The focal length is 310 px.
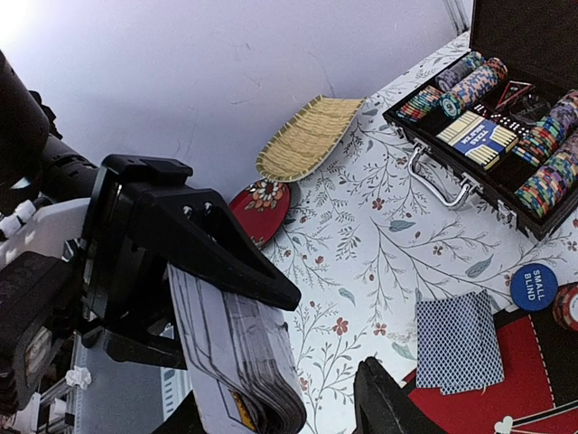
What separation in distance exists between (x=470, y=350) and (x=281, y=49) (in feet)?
1.794

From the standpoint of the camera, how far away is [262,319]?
0.113 m

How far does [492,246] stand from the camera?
0.876 feet

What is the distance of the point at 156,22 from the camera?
42.5 centimetres

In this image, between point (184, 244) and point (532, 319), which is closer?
point (184, 244)

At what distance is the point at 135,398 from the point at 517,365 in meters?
0.554

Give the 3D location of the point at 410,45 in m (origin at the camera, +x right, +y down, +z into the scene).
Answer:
(0.260, -0.367, 0.565)

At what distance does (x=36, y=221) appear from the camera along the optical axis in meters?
0.087

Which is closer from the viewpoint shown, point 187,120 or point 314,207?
point 314,207

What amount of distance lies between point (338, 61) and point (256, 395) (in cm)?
60.6

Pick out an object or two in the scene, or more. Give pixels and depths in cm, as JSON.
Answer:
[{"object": "wicker tray", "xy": [312, 136], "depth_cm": 55.0}, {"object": "blue SMALL BLIND button", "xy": [534, 287], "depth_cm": 21.4}]

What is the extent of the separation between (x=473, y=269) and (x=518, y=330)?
0.260ft

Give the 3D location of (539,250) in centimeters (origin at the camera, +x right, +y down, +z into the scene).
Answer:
(24.3, 3.4, 23.2)

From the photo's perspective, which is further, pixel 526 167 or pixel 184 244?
pixel 526 167

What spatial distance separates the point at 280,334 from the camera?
0.113 m

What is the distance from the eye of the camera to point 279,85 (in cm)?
55.9

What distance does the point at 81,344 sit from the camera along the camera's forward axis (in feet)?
2.116

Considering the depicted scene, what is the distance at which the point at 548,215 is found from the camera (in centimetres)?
21.5
